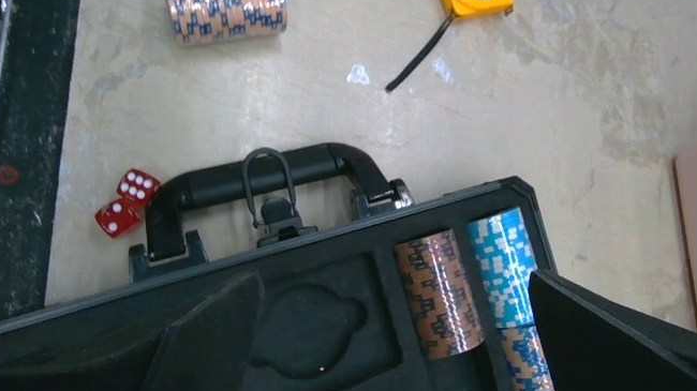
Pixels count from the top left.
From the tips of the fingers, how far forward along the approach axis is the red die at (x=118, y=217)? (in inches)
The approach depth from the fingertips to the red die at (x=118, y=217) is about 4 inches.
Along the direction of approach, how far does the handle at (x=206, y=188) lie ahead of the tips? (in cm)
Counting only the direction the gripper points, the handle at (x=206, y=188) is ahead of the jaw tips by 11 centimetres.
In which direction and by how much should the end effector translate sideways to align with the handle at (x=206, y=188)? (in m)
The arm's lateral step to align the jaws with the handle at (x=206, y=188) is 0.11 metres to the left.
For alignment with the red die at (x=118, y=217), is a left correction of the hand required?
yes
